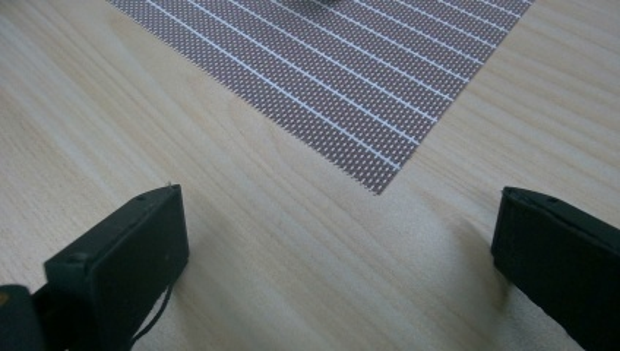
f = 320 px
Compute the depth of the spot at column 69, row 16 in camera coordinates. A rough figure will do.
6 inches.
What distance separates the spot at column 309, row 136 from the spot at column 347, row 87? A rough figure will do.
1 inch.
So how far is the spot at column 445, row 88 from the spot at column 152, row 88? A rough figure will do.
5 inches.
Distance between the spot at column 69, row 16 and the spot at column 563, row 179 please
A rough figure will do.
8 inches.
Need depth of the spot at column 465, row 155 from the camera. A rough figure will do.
4 inches.
